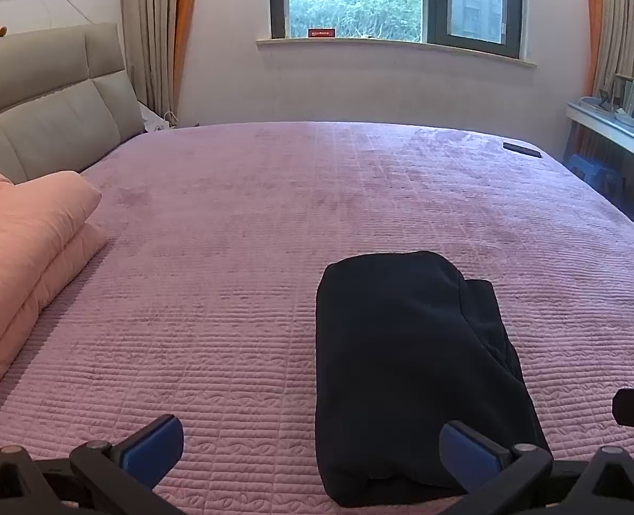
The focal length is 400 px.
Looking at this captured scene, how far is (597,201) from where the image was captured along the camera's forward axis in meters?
1.06

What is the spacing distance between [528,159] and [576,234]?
2.112ft

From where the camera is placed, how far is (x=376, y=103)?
2.14 meters

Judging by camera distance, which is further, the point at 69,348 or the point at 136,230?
the point at 136,230

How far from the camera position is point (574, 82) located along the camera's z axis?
1.94 meters

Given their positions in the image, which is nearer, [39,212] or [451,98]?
[39,212]

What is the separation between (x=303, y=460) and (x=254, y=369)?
0.484 ft

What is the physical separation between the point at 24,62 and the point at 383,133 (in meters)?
1.36

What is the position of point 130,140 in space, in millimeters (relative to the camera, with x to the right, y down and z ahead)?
(-834, -562, 1641)

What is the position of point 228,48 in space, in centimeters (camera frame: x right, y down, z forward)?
(-48.7, -120.2, 202.1)

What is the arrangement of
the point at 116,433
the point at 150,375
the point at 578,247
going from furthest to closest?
the point at 578,247 → the point at 150,375 → the point at 116,433

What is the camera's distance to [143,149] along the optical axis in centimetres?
146.4

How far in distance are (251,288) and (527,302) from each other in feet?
1.50

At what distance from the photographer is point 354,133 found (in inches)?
59.05

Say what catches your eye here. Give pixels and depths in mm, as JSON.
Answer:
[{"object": "pink quilted bed", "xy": [261, 245], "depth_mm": 759}, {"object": "dark navy garment", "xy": [405, 368], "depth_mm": 364}]

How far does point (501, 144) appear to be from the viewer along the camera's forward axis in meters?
1.50

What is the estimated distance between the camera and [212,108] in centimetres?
218.4

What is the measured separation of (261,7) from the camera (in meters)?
1.91
